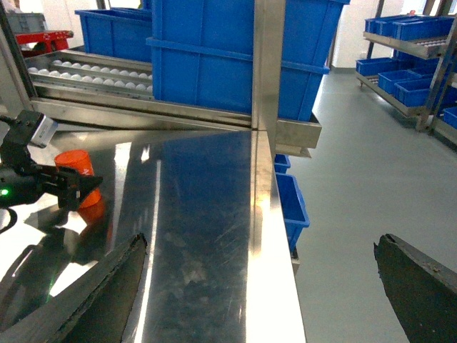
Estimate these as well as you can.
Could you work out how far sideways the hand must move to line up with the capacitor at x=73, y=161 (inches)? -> left 9.7 in
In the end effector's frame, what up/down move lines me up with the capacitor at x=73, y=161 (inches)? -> down 4.7 in
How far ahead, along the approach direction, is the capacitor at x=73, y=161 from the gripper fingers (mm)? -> approx. 293 mm
